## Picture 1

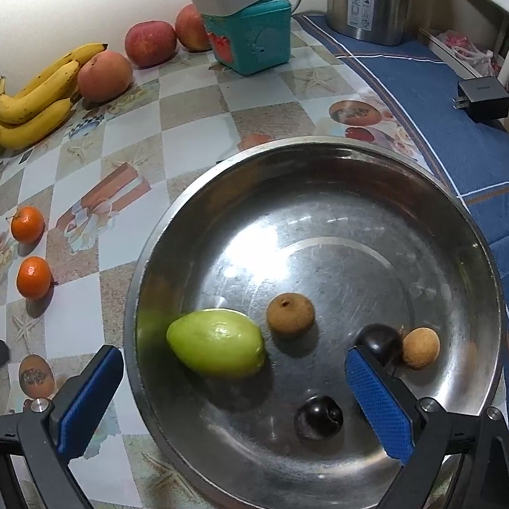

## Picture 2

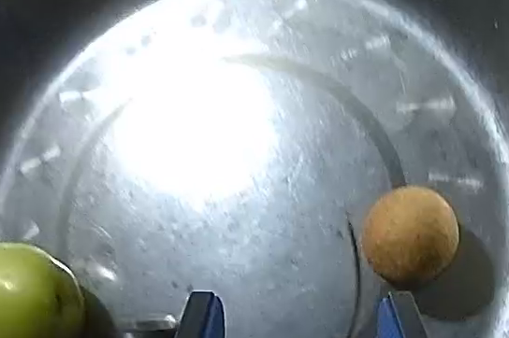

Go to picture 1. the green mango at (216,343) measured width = 3.5 centimetres.
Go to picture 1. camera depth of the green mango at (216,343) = 12.8 centimetres.
